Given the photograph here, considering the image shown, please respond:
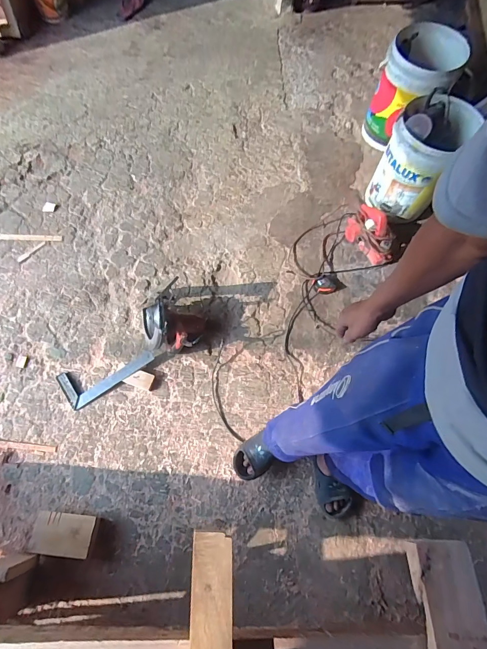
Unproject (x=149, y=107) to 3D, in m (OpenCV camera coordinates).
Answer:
(-0.489, -1.080, 1.864)

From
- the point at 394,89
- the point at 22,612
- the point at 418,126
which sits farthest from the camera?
the point at 394,89

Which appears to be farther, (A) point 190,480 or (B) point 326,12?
(B) point 326,12

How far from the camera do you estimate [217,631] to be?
16.36 inches

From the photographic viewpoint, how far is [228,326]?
1.410m

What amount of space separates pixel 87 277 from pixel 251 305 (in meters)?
0.692

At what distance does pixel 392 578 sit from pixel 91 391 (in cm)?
119.4

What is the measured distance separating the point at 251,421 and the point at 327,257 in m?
0.782

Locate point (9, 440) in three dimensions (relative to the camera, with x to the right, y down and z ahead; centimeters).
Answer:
(-83.7, 41.6, 112.9)

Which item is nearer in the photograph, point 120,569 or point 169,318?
point 120,569

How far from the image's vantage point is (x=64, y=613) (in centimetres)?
91.1

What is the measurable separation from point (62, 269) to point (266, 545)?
4.314 ft

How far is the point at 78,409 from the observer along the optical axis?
1.206 meters

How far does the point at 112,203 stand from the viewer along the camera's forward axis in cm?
160.2

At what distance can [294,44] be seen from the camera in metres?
2.160

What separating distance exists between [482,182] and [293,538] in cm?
112.7

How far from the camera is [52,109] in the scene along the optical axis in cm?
179.0

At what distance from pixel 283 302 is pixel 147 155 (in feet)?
3.237

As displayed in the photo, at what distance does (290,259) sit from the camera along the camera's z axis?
1.545 m

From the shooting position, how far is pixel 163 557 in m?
1.018

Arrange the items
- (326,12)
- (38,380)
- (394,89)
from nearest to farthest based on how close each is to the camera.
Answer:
(38,380)
(394,89)
(326,12)

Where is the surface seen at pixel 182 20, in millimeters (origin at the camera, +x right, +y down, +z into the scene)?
(-347, -1630, 2076)

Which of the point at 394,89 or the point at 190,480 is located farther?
the point at 394,89
